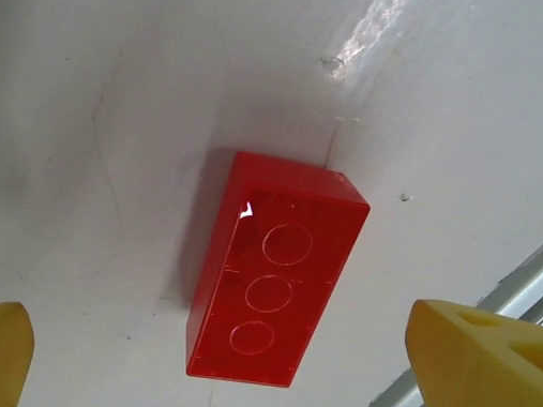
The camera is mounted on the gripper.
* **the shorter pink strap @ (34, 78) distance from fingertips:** shorter pink strap not visible
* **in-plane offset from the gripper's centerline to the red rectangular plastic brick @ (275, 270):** right 1.5 centimetres and up 0.1 centimetres
